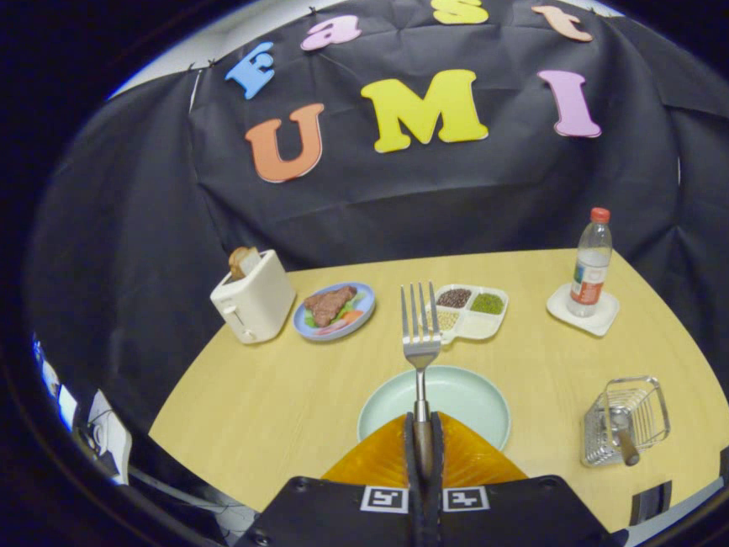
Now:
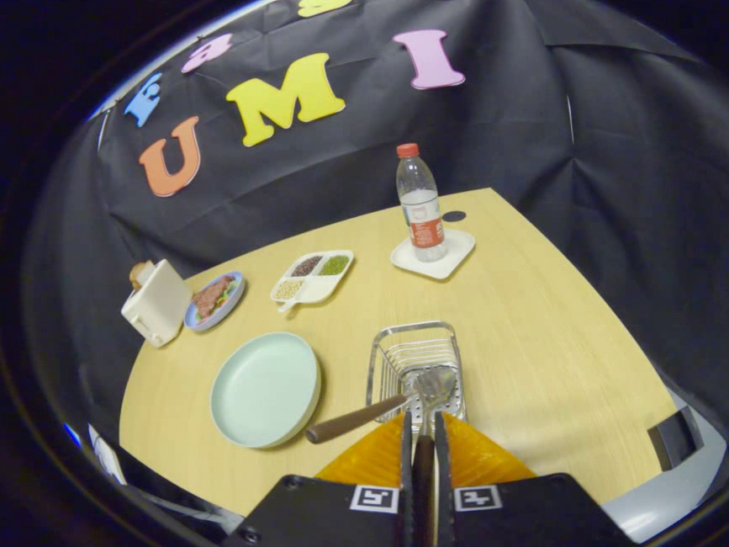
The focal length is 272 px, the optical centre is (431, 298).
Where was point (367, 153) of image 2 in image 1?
[503, 190]
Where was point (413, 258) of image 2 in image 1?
[566, 311]
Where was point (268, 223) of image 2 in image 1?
[386, 237]
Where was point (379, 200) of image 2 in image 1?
[508, 240]
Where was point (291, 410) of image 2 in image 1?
hidden
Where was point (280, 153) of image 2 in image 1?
[411, 167]
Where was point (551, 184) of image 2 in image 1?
[652, 248]
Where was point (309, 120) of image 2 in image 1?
[449, 141]
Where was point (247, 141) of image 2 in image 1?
[379, 147]
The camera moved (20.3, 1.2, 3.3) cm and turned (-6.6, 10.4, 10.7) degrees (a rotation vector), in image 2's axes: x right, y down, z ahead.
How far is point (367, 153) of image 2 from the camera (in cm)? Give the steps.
Same point in image 1: (503, 190)
Lens distortion: too large to triangulate
Depth ≈ 70.1 cm
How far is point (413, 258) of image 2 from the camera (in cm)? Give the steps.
Same point in image 1: (566, 311)
Lens distortion: too large to triangulate
Depth ≈ 48.3 cm
